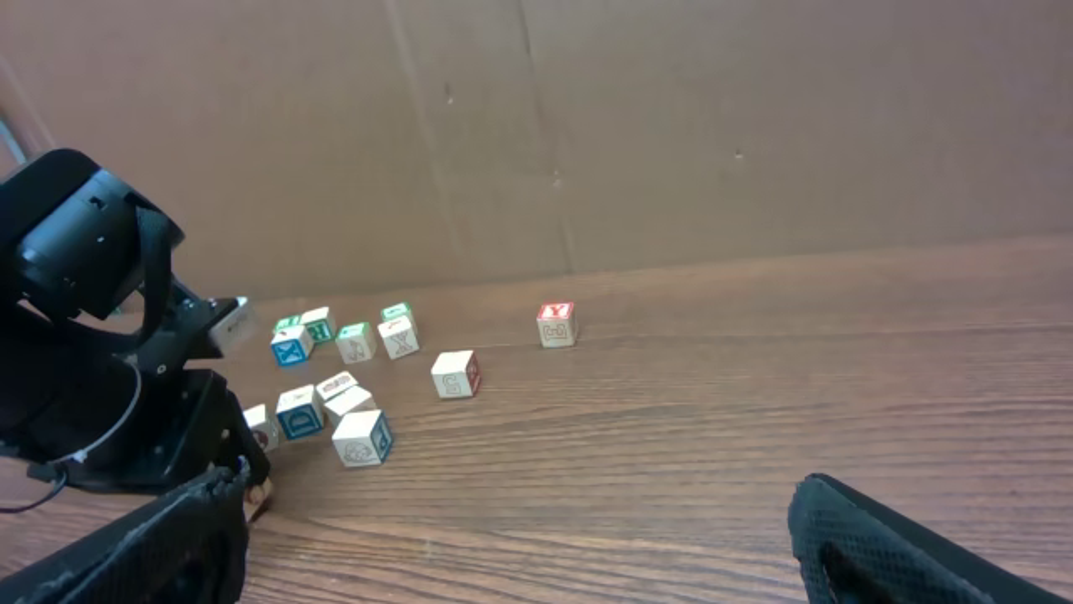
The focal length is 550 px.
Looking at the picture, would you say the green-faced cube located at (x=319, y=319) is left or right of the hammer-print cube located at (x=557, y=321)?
Left.

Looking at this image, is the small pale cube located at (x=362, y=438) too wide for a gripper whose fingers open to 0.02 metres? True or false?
True.

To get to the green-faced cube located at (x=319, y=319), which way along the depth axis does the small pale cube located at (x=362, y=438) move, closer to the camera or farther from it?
Farther.

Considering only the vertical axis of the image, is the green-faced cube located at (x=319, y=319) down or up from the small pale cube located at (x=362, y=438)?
Up.

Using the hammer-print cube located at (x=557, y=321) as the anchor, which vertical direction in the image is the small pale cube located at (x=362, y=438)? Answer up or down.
Down.

